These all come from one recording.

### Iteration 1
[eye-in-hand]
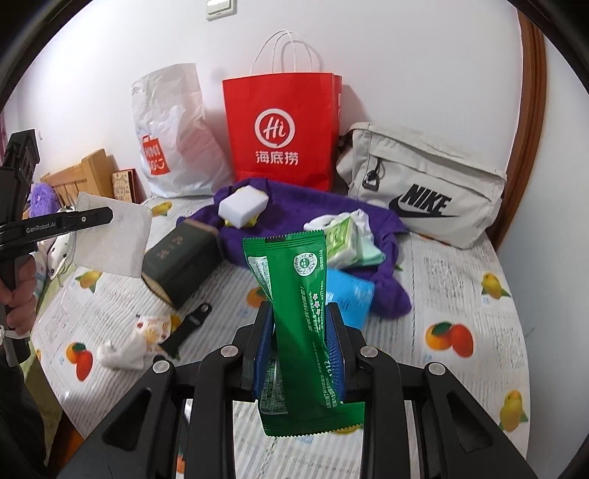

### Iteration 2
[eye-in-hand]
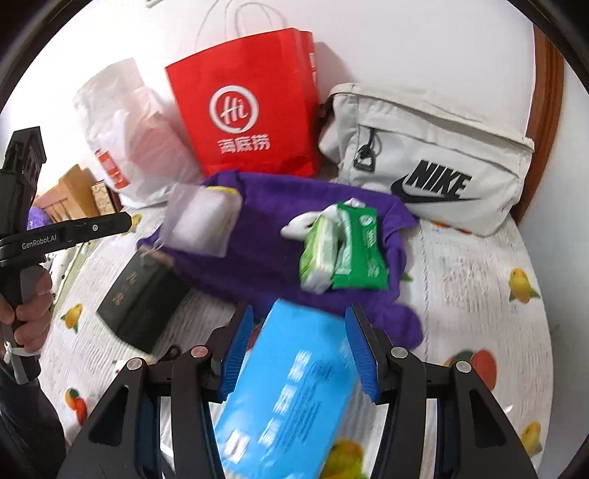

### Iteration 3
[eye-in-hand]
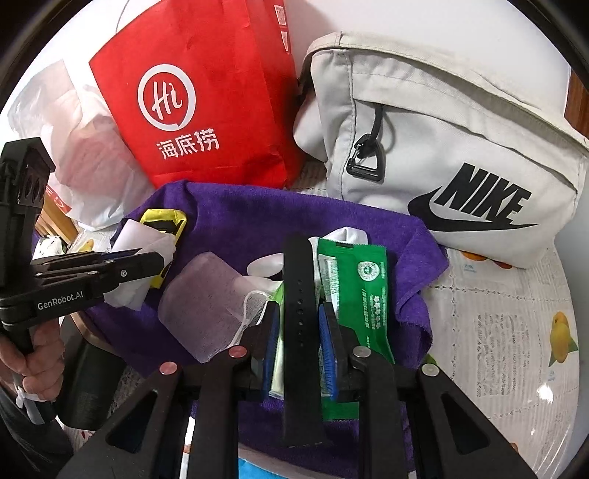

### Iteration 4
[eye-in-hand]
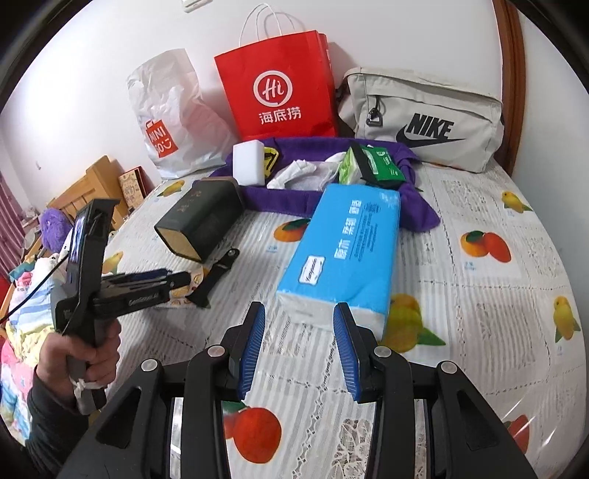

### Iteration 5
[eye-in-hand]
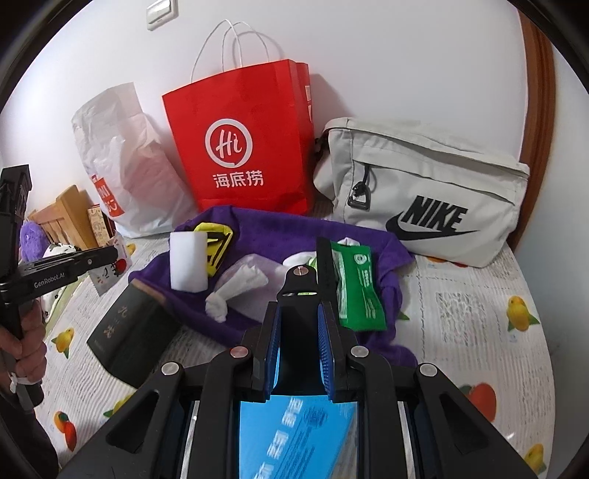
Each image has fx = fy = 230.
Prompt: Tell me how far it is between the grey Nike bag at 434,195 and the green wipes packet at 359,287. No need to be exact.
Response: Close to 16 centimetres.

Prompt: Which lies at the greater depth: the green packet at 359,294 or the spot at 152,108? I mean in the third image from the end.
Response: The spot at 152,108, I'd say.

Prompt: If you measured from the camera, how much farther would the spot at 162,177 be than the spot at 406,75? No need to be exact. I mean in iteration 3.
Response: by 16 centimetres

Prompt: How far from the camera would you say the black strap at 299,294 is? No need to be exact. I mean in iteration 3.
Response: Its depth is about 13 centimetres.

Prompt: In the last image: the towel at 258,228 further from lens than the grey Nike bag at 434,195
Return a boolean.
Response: True

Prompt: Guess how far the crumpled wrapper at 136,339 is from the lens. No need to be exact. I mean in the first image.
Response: It's 24 centimetres away.

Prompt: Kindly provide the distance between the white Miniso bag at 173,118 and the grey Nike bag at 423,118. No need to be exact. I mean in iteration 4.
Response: Approximately 51 centimetres.

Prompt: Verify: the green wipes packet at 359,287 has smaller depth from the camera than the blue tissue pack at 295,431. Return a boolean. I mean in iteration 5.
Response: False

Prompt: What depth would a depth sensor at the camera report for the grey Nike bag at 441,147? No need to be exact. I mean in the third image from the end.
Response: Roughly 13 centimetres.

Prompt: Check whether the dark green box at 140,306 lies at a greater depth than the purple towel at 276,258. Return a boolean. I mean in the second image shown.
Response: False

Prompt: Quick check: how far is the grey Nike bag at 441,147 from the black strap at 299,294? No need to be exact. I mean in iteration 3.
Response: About 15 centimetres apart.

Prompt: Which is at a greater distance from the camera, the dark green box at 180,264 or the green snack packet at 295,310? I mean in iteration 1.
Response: Probably the dark green box.

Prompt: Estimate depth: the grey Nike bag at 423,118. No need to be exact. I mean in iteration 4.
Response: Maybe 32 centimetres.

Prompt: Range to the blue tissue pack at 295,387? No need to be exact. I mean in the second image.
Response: The blue tissue pack at 295,387 sits about 14 centimetres away.

